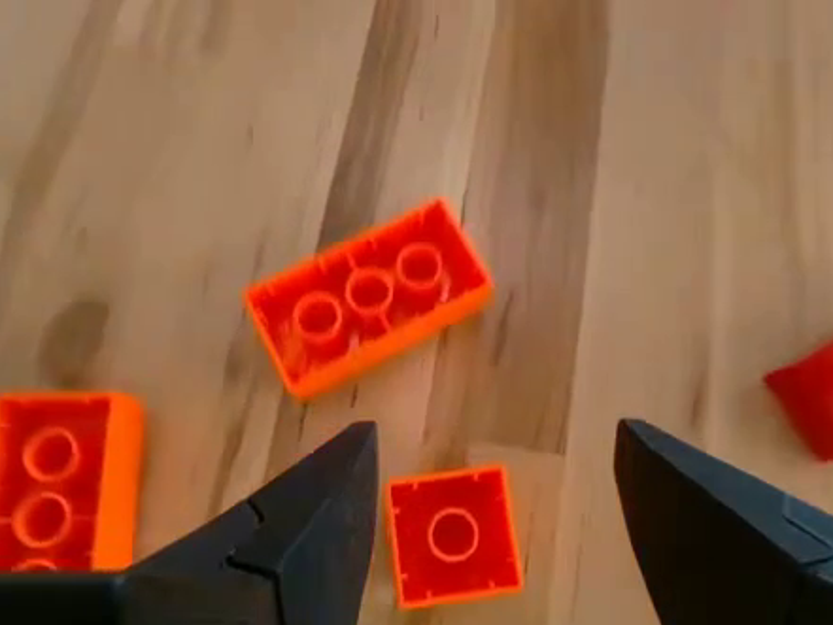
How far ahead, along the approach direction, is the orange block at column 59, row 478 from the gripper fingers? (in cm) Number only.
3.5
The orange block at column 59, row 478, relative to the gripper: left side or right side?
left
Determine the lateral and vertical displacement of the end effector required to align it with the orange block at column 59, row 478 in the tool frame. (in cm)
10.8 to the left, then 3.0 down
